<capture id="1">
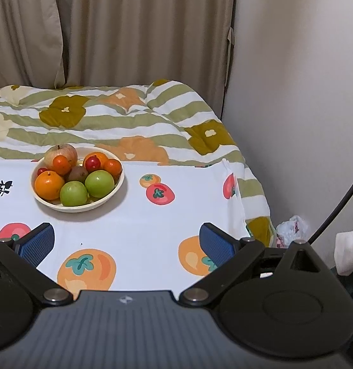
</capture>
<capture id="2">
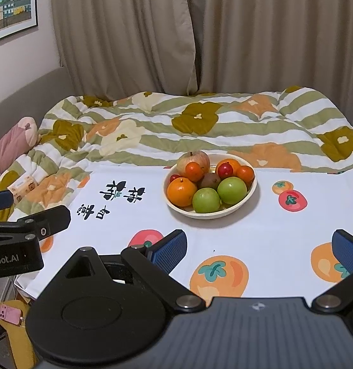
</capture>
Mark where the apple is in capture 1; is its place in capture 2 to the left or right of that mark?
right
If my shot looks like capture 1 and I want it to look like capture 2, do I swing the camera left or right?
left
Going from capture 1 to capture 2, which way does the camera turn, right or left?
left
